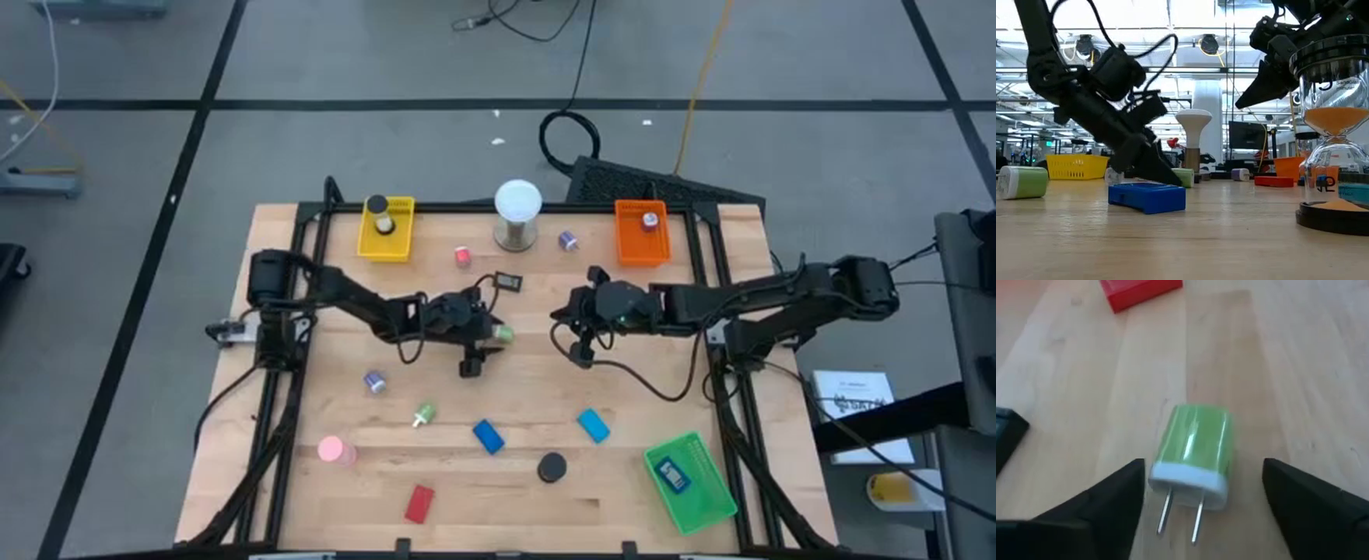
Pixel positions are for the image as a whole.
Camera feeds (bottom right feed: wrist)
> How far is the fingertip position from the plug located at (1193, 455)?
approx. 2 centimetres
